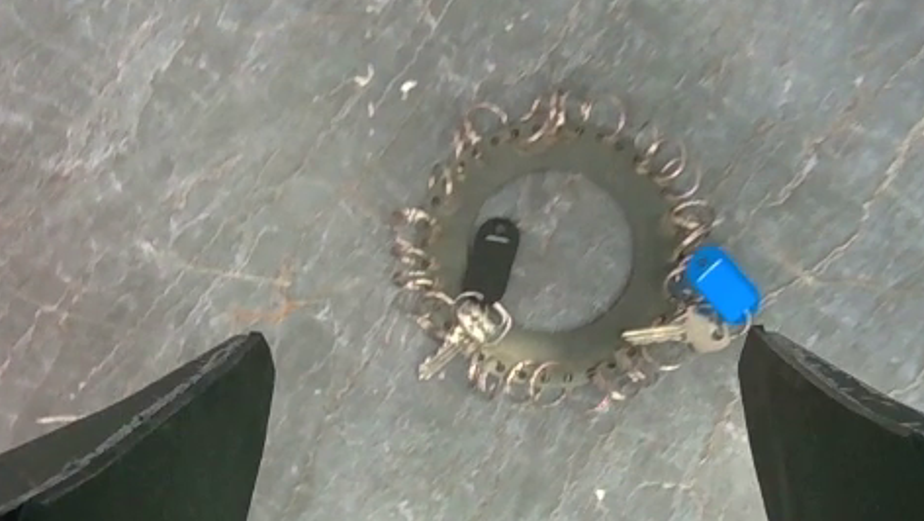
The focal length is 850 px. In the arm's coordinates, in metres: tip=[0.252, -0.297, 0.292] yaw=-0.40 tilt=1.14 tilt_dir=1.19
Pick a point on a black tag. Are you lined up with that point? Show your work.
Black tag: at (494, 245)
Going straight down, the gripper lands at: (530, 431)
Gap right in the image ≈ -0.019 m
Gap up in the image ≈ 0.093 m
Image right, in the arm's axes = (cos(yaw), sin(yaw)) = (cos(-0.40), sin(-0.40)) = (0.921, -0.389)
Image up, in the arm's axes = (-sin(yaw), cos(yaw)) = (0.389, 0.921)
Move = gap right × image right + gap up × image up = -0.019 × (0.921, -0.389) + 0.093 × (0.389, 0.921) = (0.019, 0.093) m
Goal = tip + move = (0.252, -0.297) + (0.019, 0.093) = (0.271, -0.204) m
Distance to move = √(0.019² + 0.093²) = 0.095 m
Lined up (within 0.02 m)? 0.095 ≥ 0.02, so no
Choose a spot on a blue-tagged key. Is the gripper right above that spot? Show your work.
Blue-tagged key: at (719, 281)
Going straight down, the gripper lands at: (530, 431)
Gap right in the image ≈ 0.093 m
Gap up in the image ≈ 0.071 m
Image right, in the arm's axes = (cos(yaw), sin(yaw)) = (cos(-0.40), sin(-0.40)) = (0.921, -0.389)
Image up, in the arm's axes = (-sin(yaw), cos(yaw)) = (0.389, 0.921)
Move = gap right × image right + gap up × image up = 0.093 × (0.921, -0.389) + 0.071 × (0.389, 0.921) = (0.113, 0.029) m
Goal = tip + move = (0.252, -0.297) + (0.113, 0.029) = (0.365, -0.268) m
Distance to move = √(0.113² + 0.029²) = 0.117 m
Lined up (within 0.02 m)? 0.117 ≥ 0.02, so no
